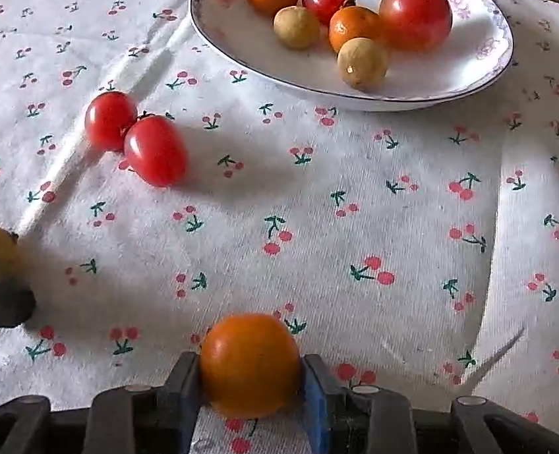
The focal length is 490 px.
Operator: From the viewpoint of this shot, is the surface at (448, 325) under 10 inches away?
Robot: Yes.
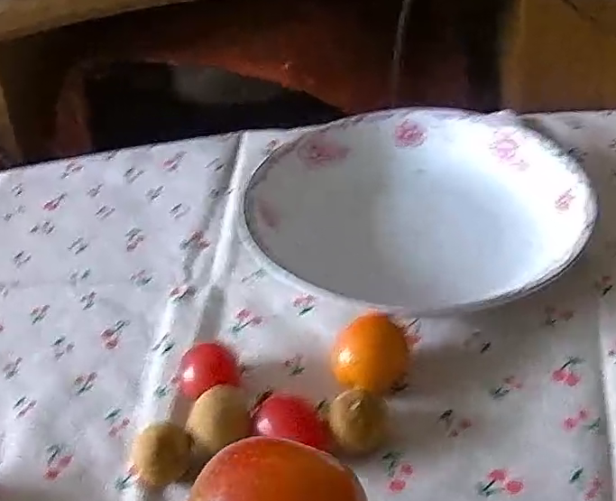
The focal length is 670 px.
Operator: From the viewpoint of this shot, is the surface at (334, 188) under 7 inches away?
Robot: No.
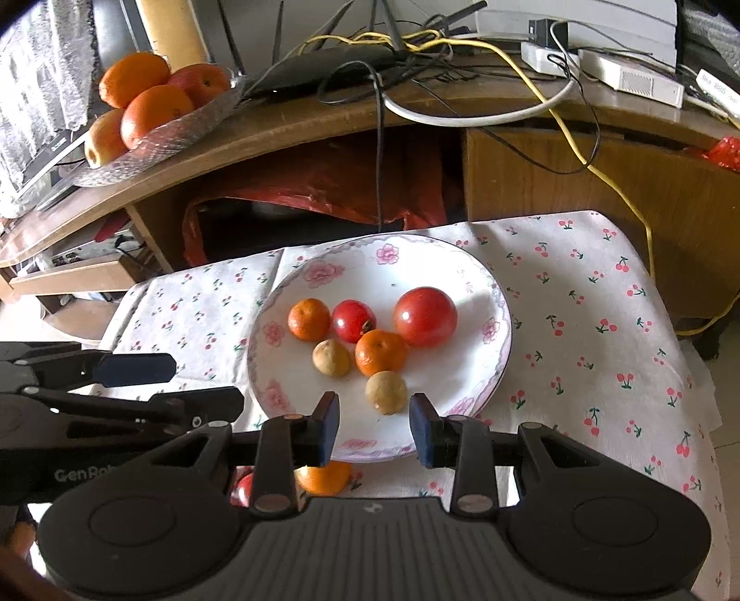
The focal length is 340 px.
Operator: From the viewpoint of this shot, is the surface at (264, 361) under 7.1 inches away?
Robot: No.
